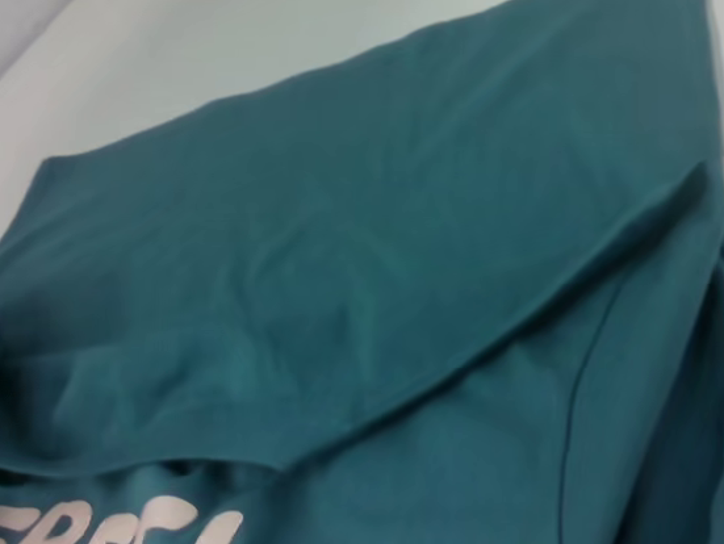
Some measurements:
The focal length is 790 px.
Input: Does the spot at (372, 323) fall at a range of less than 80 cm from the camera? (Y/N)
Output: Y
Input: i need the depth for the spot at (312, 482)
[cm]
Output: Its depth is about 31.1 cm.
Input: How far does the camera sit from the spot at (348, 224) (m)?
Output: The spot at (348, 224) sits about 0.426 m away.
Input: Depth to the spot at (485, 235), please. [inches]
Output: Depth: 14.4 in.
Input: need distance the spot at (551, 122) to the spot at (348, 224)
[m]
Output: 0.117 m
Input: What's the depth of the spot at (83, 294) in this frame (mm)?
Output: I'd say 506 mm.
